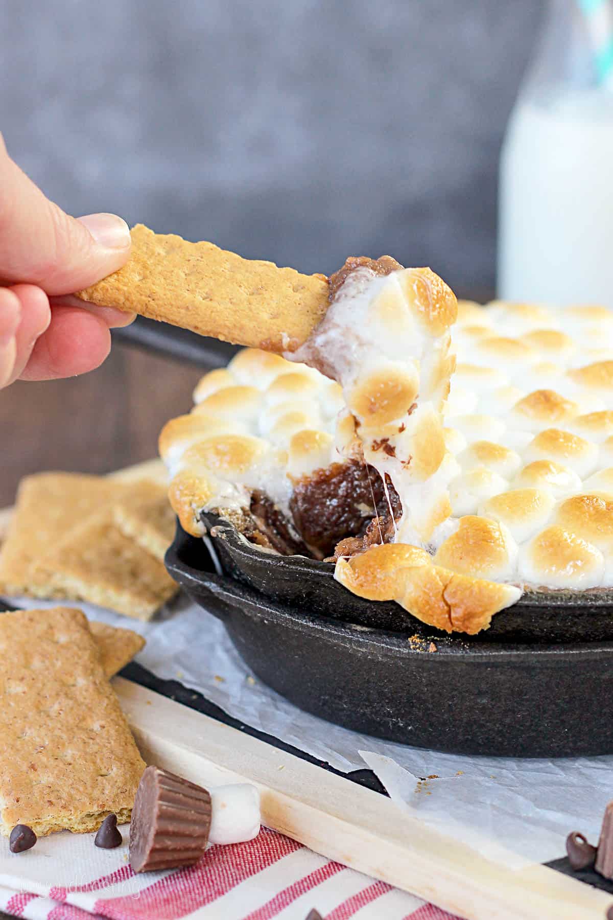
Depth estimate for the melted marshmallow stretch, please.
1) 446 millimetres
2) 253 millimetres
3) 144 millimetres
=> 1) 446 millimetres
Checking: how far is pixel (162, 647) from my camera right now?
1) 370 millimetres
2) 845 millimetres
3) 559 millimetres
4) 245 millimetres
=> 3) 559 millimetres
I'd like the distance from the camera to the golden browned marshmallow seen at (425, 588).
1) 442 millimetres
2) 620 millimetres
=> 1) 442 millimetres
